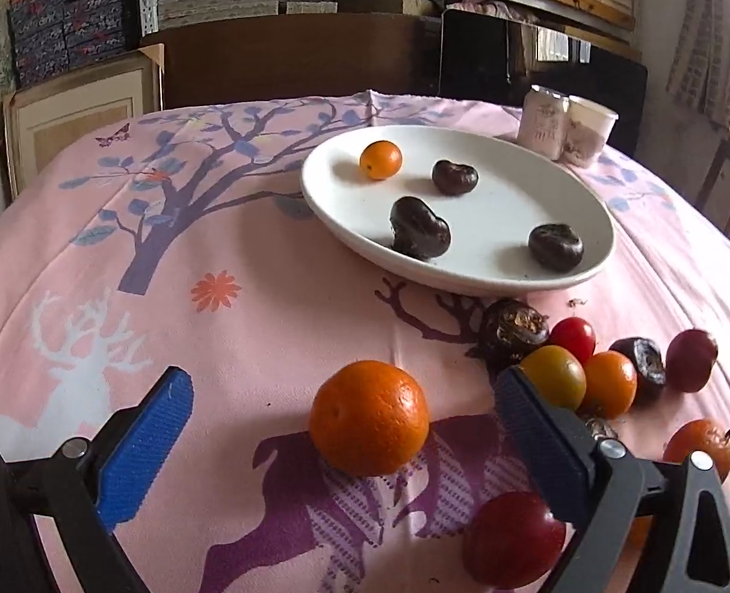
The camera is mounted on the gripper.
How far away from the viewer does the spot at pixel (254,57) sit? Maybe 0.903 m.
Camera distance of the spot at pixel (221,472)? Depth: 0.137 m.
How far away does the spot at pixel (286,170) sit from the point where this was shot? Its depth is about 0.337 m.
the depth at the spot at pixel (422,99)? Its depth is about 0.561 m.
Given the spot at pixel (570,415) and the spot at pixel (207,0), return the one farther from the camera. I'd go with the spot at pixel (207,0).
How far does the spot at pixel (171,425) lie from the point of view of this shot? Roughly 0.091 m.
